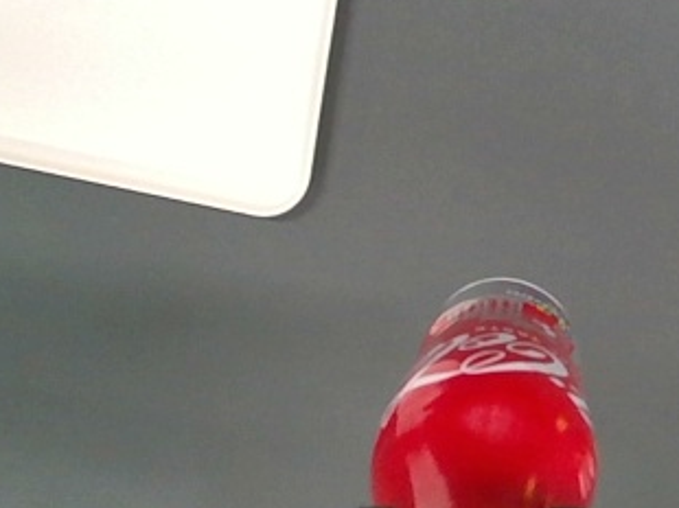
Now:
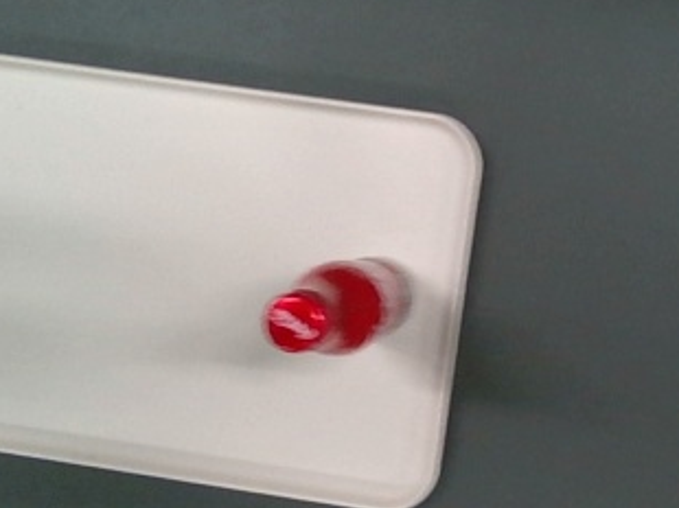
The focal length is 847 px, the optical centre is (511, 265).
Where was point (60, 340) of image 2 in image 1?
out of view
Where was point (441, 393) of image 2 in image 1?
[315, 100]
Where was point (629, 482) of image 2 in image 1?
[494, 202]
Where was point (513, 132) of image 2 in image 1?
out of view
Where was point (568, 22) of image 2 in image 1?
out of view
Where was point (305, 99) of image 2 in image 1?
out of view
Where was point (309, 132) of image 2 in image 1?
out of view
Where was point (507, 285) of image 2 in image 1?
out of view
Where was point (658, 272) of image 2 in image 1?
out of view
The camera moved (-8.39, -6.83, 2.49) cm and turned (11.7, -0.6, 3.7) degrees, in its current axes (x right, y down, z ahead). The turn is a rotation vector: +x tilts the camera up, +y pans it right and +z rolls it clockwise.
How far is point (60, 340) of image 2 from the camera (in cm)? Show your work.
In image 1: out of view, so can't triangulate
Depth by eye ≈ 56.4 cm
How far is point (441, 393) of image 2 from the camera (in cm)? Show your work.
In image 1: (315, 100)
Lens distortion: small
With the camera's turn undone = (315, 100) rotated by (-11.7, 0.6, -3.7) degrees = (323, 287)
Shift in x = 323 - 441 = -118 px
Pixels from centre = 323 - 511 = -188 px
Depth = (focal length · move right - pixels from centre · move ahead) / shift = (847 · (-8.39) - (-188) · 2.49) / (-118) = (-7106.33 - (-468.12)) / (-118) = -6638.21 / (-118) = 56.3 cm
